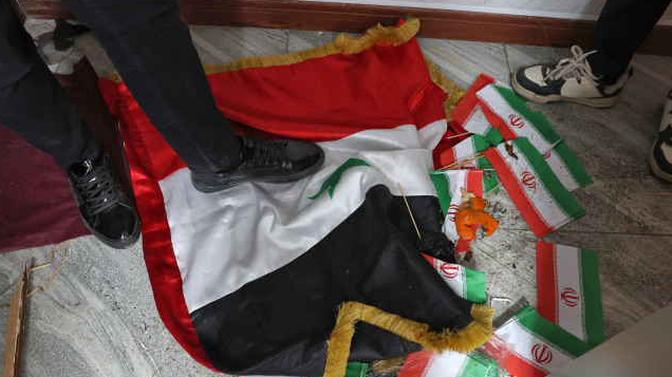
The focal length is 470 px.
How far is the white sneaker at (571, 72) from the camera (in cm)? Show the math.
Opposite edges: (515, 71), (627, 80)
Physical size parallel to the image plane ≈ 31.6 cm
Size in the image = √((627 - 515)² + (80 - 71)²) = 112 px
Depth = focal length · physical size / size in the image = 470 · 31.6 / 112 = 132.6 cm
